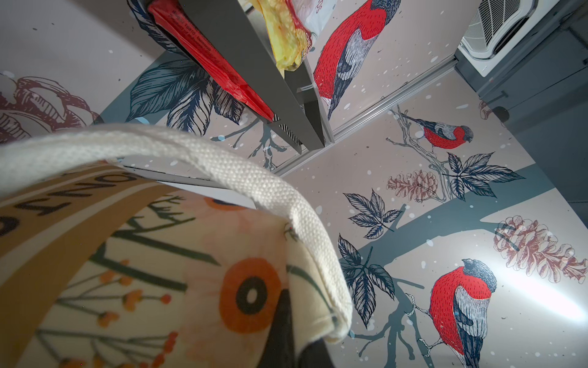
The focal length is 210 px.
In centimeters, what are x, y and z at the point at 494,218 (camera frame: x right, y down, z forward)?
(68.2, 12.3, 69.8)

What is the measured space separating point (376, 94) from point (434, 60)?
0.760 ft

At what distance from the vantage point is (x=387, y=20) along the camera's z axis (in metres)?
0.489

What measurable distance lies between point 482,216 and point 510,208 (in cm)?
7.8

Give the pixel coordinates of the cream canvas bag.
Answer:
(127, 271)

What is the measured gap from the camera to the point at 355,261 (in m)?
0.830

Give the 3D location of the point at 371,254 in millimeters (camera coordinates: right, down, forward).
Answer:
(311, 277, 813)

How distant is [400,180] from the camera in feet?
2.648

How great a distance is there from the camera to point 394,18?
49.4cm

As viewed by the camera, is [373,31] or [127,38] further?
[373,31]

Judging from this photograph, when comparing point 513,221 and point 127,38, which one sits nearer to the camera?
point 127,38

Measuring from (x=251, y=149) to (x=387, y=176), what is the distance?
0.540 metres

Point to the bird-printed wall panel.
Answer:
(553, 306)

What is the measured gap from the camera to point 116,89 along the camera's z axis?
0.327 metres

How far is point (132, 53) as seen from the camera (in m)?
0.296

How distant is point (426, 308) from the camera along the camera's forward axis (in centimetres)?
74.3

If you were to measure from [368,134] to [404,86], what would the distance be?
213 millimetres

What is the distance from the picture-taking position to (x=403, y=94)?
0.826 metres

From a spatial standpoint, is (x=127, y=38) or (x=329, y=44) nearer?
(x=127, y=38)
